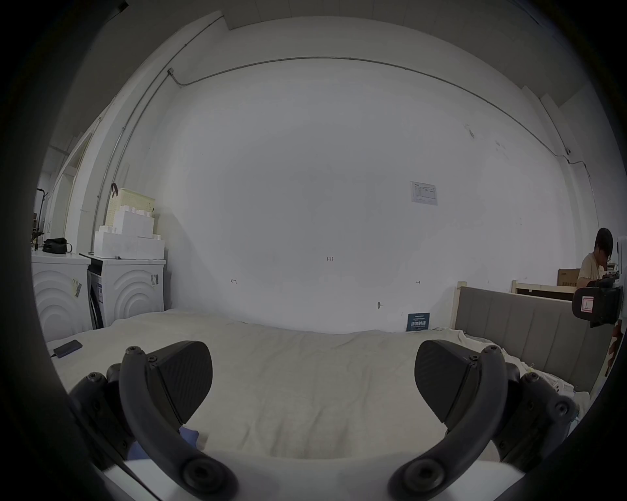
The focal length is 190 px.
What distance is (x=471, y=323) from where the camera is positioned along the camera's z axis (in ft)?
2.63

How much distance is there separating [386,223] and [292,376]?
1.03 m

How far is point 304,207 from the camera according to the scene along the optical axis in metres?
1.19

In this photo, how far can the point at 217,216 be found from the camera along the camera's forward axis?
122.6 centimetres

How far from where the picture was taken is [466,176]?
112.9 centimetres

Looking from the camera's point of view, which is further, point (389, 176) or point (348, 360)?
point (389, 176)

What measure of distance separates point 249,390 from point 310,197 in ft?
3.61

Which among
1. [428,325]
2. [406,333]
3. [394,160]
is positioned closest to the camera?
[406,333]

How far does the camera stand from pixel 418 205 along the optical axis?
1.15m

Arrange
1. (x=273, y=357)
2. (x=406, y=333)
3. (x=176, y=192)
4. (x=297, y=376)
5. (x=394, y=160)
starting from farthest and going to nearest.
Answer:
(x=176, y=192), (x=394, y=160), (x=406, y=333), (x=273, y=357), (x=297, y=376)

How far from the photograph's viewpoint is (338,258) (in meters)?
1.16

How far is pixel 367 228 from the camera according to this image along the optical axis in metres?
1.16

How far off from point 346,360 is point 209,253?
113.2 centimetres

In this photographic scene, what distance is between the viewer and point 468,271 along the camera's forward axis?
1.09 metres

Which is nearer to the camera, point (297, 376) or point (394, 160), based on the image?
point (297, 376)

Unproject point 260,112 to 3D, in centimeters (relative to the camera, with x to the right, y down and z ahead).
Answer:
(-46.0, -119.8, 126.1)

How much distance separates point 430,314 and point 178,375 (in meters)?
1.42

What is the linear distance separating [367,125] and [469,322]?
5.169 ft

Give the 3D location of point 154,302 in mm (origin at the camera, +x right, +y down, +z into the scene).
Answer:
(-1154, 374, 975)

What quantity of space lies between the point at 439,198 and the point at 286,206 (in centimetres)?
112.3

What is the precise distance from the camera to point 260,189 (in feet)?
3.99

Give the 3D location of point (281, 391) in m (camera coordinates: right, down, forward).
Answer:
(-0.103, 0.446, 0.472)

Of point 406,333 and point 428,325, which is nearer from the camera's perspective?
point 406,333
